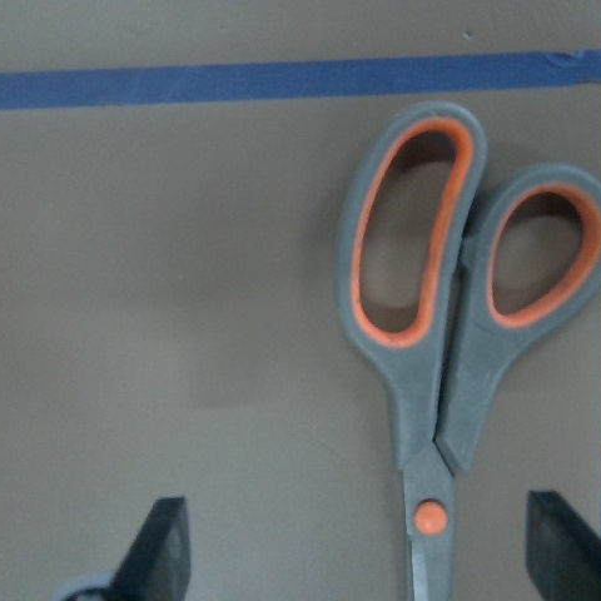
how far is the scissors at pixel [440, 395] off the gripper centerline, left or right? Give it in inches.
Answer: It's 1.1 in right.
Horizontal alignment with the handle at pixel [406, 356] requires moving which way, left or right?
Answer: Right, I think.
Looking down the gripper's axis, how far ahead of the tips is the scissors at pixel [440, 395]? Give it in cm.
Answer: Roughly 1.7 cm.
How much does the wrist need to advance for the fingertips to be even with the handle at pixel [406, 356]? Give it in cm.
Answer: Still 1.1 cm.
